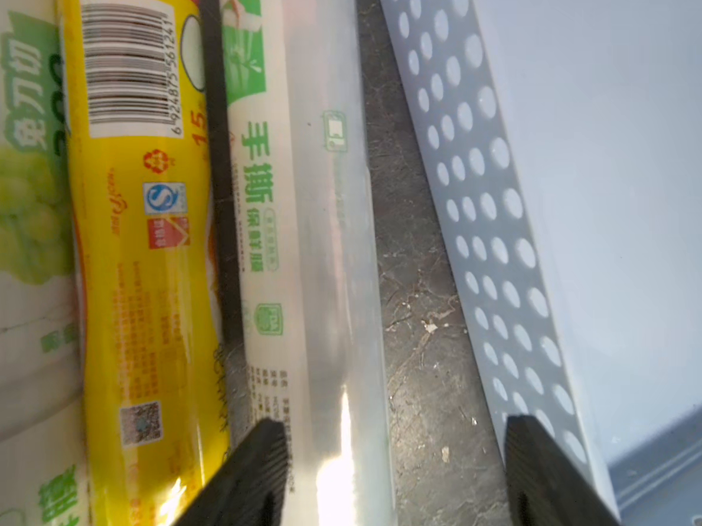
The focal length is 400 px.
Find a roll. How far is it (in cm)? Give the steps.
Location: (291, 58)
Endpoints: (239, 256), (375, 246)
Apparent size = √((375 − 239)² + (256 − 246)²) = 136 px
Actual size ≈ 4.5 cm
Distance from the camera = focal length × actual size ÷ apparent size = 400 × 4.5 ÷ 136 = 13.2 cm
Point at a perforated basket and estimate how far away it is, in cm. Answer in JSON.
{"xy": [673, 51], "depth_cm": 22.9}
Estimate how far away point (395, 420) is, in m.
0.174
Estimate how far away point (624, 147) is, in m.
0.218
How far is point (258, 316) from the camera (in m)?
0.128
